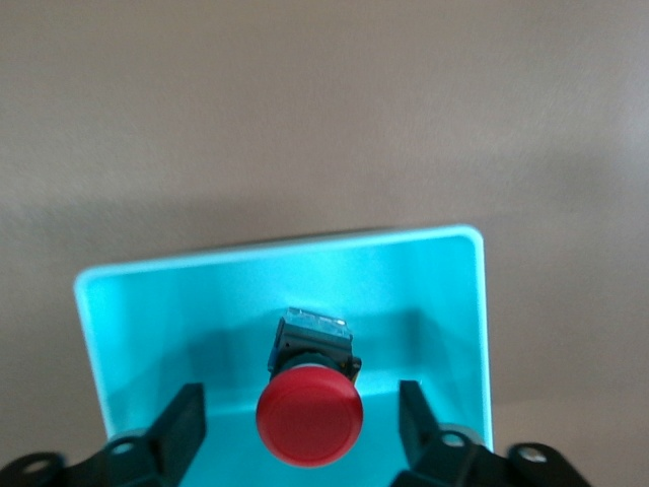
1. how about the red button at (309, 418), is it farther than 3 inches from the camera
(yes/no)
Yes
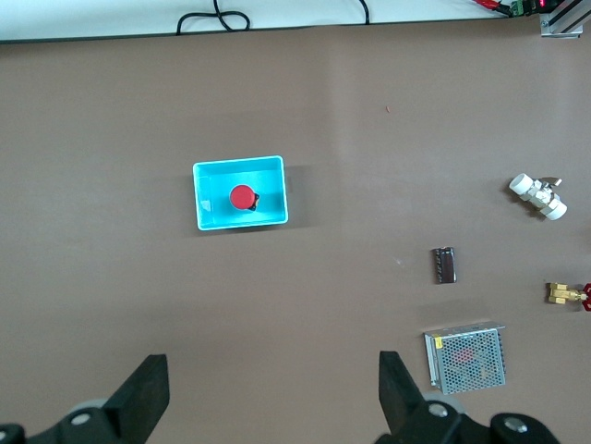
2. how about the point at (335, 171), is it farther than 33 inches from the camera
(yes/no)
No
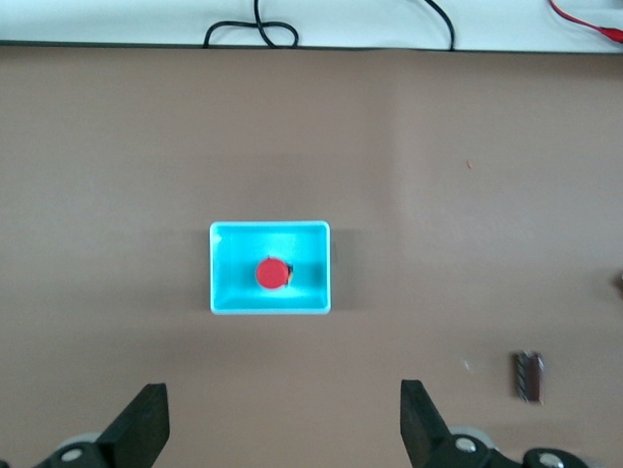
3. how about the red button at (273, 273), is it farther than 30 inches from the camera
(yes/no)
No
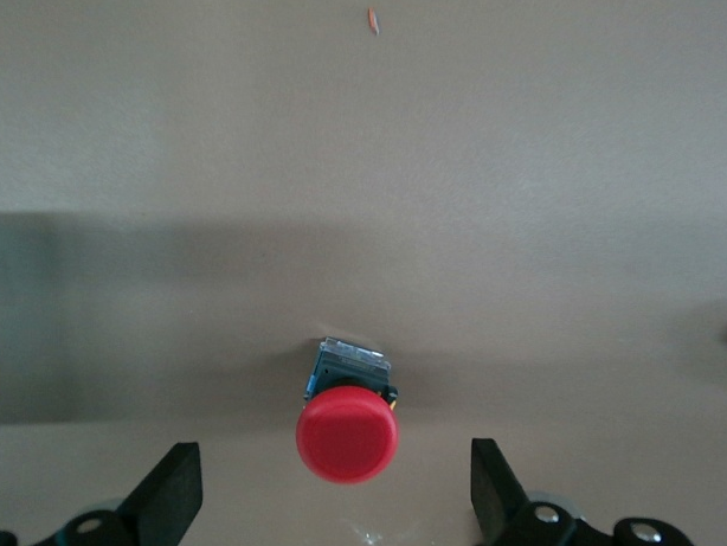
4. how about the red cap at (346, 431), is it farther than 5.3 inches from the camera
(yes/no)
Yes
